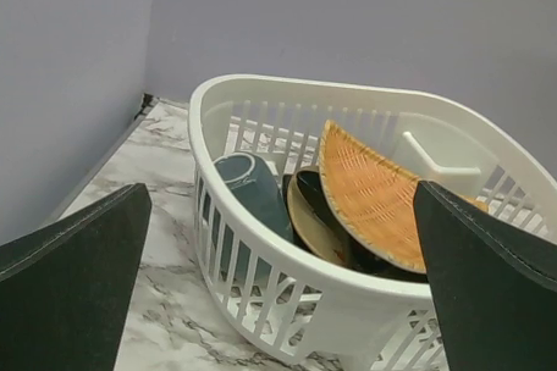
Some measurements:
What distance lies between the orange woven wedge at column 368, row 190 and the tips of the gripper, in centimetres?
44.5
